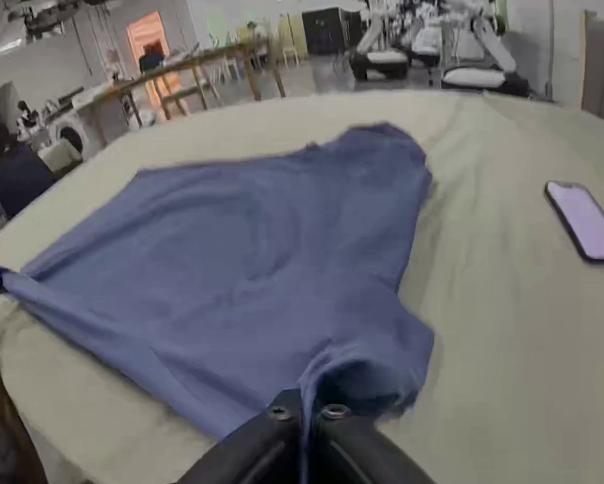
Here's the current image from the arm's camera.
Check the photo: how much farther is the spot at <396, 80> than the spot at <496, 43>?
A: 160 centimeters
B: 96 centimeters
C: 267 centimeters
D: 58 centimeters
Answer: A
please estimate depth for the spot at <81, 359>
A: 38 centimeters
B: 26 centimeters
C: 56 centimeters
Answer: B
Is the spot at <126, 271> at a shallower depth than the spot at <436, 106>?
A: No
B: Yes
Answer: B
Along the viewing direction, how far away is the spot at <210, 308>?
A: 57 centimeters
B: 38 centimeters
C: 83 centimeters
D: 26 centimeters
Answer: D
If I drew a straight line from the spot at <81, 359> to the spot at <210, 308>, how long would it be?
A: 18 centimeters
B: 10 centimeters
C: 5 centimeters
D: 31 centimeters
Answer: A
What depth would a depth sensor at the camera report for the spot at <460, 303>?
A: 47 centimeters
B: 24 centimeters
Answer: B
